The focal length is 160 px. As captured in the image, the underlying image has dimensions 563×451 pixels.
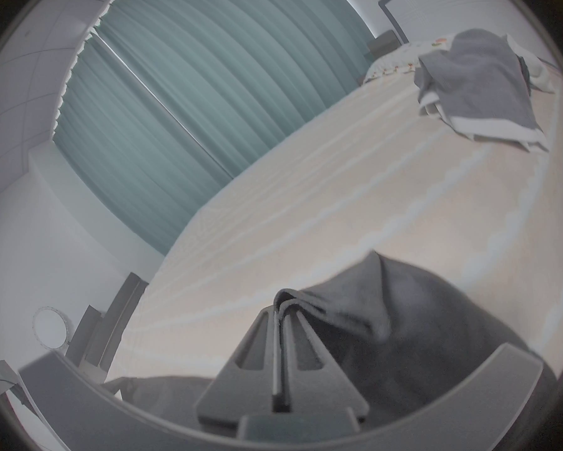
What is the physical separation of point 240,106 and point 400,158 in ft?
4.035

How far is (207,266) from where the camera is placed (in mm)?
351

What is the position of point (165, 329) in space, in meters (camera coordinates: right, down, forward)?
(-0.255, 0.233, 0.272)

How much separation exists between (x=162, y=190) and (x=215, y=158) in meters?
0.711

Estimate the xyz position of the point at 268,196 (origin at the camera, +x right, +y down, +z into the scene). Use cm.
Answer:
(-3.2, -7.2, 39.4)

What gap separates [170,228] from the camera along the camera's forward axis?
1.718 metres

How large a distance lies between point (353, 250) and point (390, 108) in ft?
1.272

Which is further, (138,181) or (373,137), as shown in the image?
(138,181)

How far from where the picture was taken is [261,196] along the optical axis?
1.400 feet

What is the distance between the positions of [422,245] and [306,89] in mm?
1319

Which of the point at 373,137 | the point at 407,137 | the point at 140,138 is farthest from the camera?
the point at 140,138

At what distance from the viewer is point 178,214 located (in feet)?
5.265

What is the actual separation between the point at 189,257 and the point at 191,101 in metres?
1.200

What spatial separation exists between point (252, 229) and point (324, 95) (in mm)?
1238

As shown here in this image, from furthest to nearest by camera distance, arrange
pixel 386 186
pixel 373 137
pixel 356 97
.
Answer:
pixel 356 97, pixel 373 137, pixel 386 186

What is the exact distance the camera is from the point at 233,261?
0.941 feet

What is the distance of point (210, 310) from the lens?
228 mm

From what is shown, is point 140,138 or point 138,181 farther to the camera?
point 138,181

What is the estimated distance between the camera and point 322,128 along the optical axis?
51.9 centimetres

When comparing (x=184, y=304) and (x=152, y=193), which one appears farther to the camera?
(x=152, y=193)

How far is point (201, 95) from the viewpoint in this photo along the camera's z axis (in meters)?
0.920

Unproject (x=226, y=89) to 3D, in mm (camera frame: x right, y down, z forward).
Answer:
(-386, -983, 917)

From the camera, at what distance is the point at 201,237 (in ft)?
1.828
